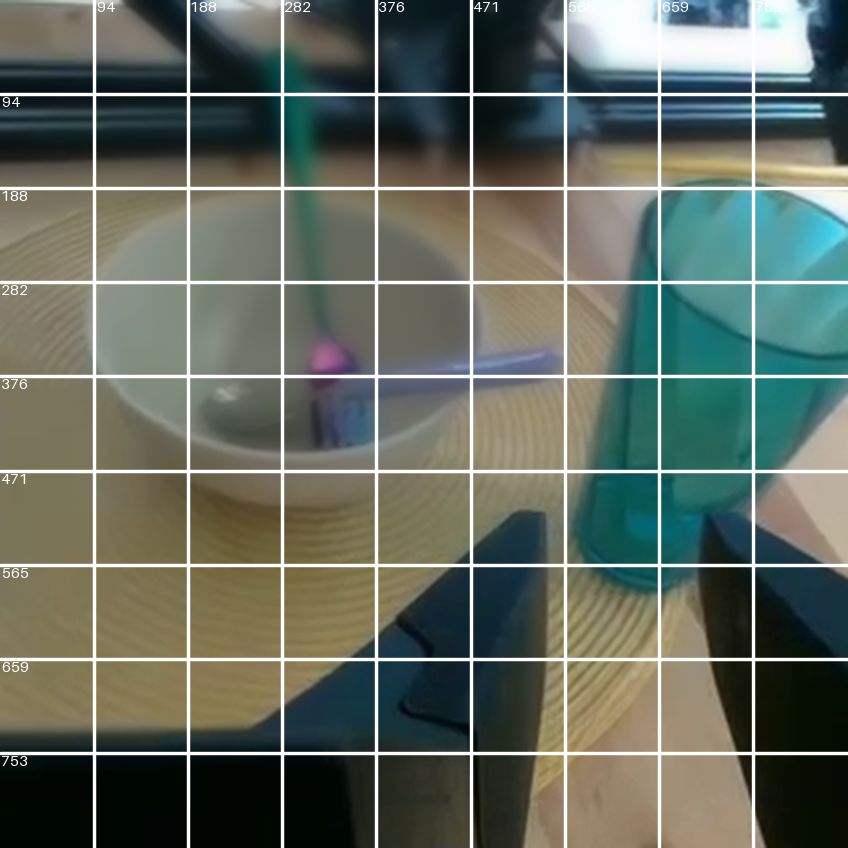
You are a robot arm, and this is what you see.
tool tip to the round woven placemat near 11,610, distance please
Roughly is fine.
28 centimeters
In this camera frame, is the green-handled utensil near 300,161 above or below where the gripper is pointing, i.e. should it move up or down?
Up
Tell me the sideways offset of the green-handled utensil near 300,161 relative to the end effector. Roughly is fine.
12 centimeters to the left
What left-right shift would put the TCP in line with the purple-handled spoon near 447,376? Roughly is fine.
5 centimeters to the left
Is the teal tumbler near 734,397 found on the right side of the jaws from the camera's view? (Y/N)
Y
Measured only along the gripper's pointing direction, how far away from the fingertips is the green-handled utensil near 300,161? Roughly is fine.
29 centimeters
